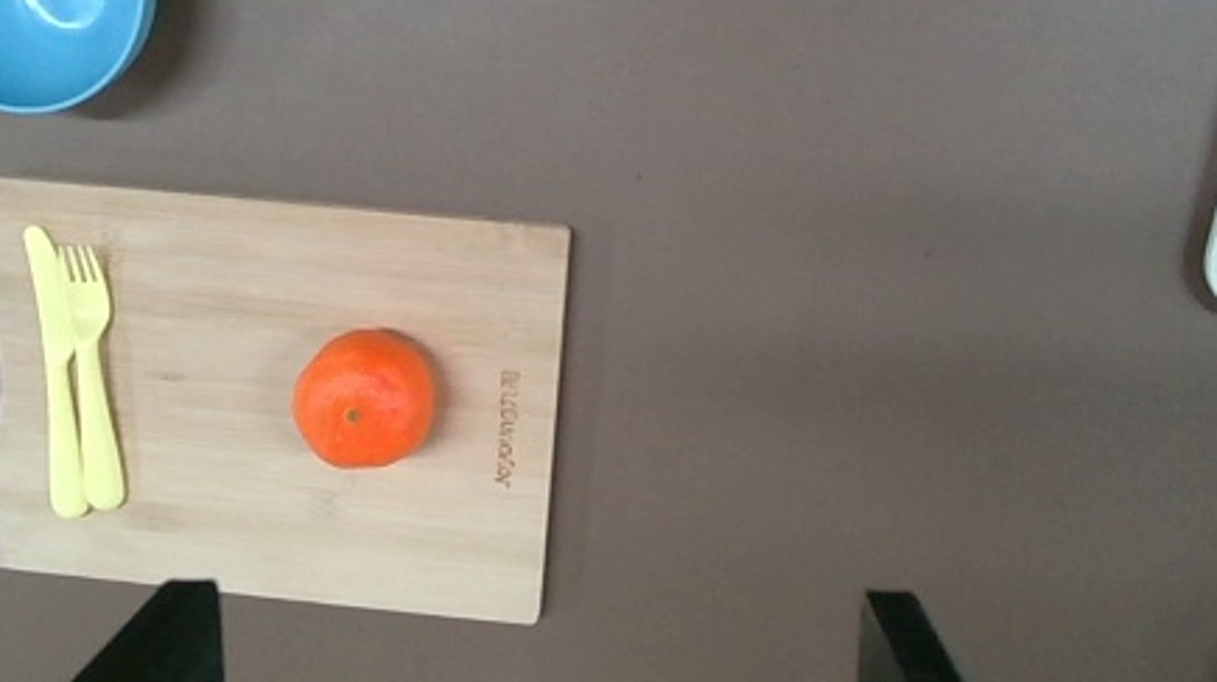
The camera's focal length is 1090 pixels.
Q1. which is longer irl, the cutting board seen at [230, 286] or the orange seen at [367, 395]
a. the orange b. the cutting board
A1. b.

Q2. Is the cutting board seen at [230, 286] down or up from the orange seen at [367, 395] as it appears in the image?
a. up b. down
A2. a.

